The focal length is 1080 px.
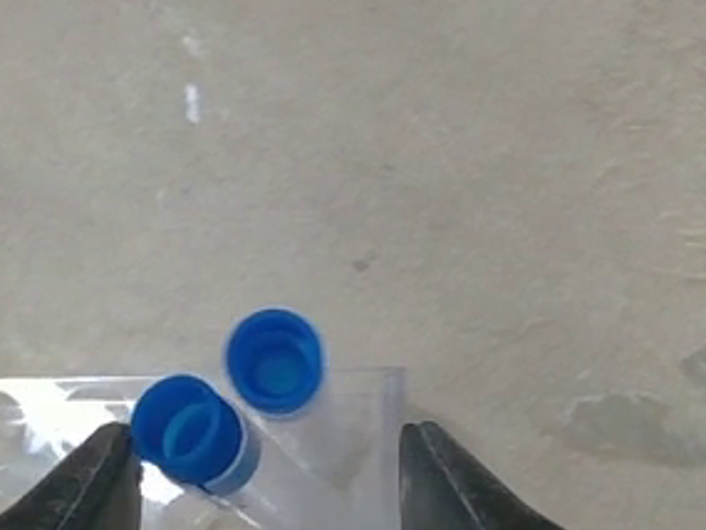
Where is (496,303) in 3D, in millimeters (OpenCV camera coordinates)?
(29, 8, 227)

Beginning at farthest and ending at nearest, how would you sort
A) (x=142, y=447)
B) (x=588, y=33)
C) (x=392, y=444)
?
(x=588, y=33) > (x=392, y=444) > (x=142, y=447)

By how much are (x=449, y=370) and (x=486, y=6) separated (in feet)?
0.27

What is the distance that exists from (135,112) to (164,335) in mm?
52

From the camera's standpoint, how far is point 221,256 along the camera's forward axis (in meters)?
0.23

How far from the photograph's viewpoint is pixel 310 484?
0.22m

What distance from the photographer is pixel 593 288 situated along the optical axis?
0.23 meters

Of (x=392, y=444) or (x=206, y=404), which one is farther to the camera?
(x=392, y=444)

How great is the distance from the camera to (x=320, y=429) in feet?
0.72

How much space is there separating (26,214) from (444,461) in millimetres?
142

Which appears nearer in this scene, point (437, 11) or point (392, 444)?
point (392, 444)

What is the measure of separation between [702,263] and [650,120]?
0.03m

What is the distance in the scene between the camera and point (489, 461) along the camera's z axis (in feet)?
0.71

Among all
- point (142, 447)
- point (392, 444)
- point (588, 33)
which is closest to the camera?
point (142, 447)

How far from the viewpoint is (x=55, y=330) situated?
0.23 meters

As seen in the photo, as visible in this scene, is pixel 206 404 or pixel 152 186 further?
pixel 152 186

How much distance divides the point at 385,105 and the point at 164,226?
55 mm

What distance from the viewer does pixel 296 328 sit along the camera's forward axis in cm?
13.7

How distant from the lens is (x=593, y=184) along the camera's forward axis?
9.18 inches

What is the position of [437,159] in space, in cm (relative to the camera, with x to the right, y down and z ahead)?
(1.8, -2.2, 23.6)

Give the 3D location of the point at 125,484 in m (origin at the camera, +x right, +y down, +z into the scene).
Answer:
(-0.027, 0.026, 0.123)

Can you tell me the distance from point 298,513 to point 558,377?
6.0 cm

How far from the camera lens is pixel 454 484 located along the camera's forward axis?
11.4 cm
